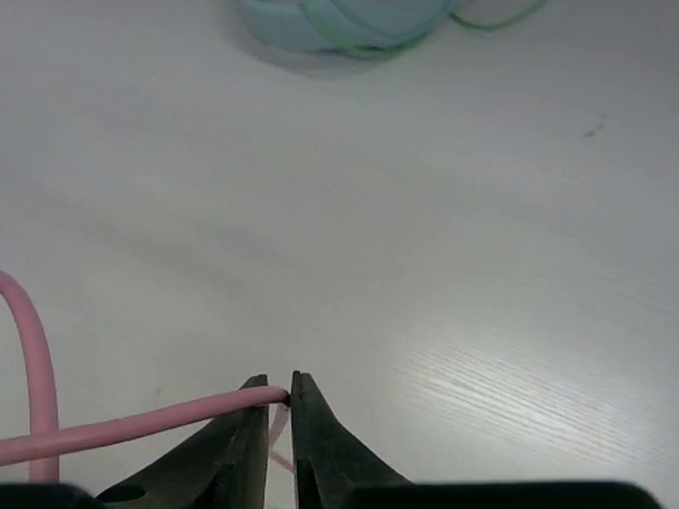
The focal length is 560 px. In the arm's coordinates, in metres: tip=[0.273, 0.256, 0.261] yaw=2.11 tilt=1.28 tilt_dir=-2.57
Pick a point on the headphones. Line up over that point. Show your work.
Headphones: at (364, 10)
Going straight down, the gripper lands at: (337, 484)
Offset right in the picture ≈ 0.037 m
Offset up in the picture ≈ 0.337 m
Picture right, in the arm's axes = (cos(yaw), sin(yaw)) = (cos(2.11), sin(2.11)) = (-0.513, 0.858)
Picture up, in the arm's axes = (-sin(yaw), cos(yaw)) = (-0.858, -0.513)
Move = offset right · picture right + offset up · picture up = 0.037 · (-0.513, 0.858) + 0.337 · (-0.858, -0.513) = (-0.308, -0.141) m
Target = tip + move = (0.273, 0.256) + (-0.308, -0.141) = (-0.035, 0.115) m
Length of the move = √((-0.308)² + (-0.141)²) = 0.339 m
Already lined up (within 0.02 m)? 0.339 ≥ 0.02, so no
